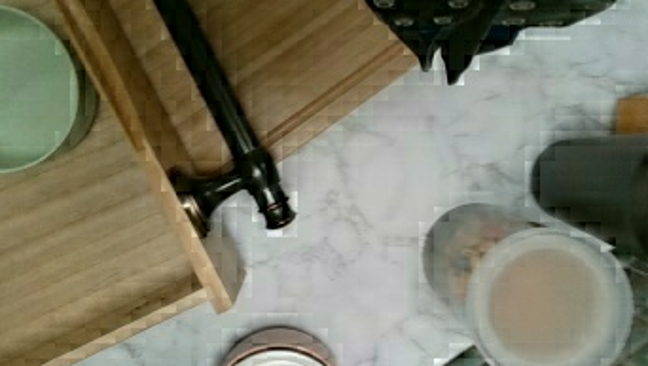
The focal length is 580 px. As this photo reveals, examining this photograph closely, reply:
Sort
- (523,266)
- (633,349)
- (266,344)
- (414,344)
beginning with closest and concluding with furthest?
(523,266) → (633,349) → (266,344) → (414,344)

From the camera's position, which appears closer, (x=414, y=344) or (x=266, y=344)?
(x=266, y=344)

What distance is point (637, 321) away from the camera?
1.397 feet

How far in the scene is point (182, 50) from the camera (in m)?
0.395

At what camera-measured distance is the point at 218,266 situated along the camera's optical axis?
1.300 ft

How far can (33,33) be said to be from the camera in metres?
0.439

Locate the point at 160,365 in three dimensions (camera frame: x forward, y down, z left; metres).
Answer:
(0.511, 0.157, 0.141)

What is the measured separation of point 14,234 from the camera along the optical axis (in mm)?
460

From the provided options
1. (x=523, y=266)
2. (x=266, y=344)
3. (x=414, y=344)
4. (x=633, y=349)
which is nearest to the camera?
(x=523, y=266)

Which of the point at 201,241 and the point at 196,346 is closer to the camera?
the point at 201,241

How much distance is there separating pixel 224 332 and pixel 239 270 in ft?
0.281

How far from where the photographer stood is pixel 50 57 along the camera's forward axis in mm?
443

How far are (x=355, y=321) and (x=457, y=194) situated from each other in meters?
0.143

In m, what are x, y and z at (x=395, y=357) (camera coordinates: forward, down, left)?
(0.522, 0.154, -0.063)

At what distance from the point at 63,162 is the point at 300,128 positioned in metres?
0.186

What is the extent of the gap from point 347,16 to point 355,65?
4.0 centimetres

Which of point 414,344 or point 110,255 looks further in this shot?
point 414,344

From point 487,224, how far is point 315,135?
0.503ft

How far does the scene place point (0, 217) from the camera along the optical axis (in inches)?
18.05

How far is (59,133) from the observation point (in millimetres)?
449

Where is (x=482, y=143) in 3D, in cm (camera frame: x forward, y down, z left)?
(50.5, -3.4, -13.7)

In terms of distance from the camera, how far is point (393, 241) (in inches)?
20.05

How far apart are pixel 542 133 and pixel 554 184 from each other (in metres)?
0.066
